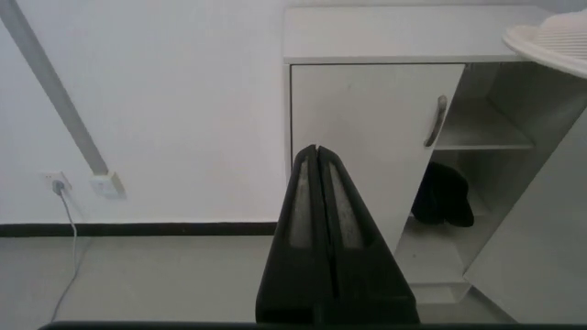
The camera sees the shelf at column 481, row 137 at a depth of 66 centimeters.
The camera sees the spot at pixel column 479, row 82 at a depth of 78 centimeters.
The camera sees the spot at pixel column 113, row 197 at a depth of 104 centimeters.
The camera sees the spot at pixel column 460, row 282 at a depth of 89 centimeters.
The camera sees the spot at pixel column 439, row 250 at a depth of 97 centimeters.
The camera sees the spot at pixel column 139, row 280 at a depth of 105 centimeters.
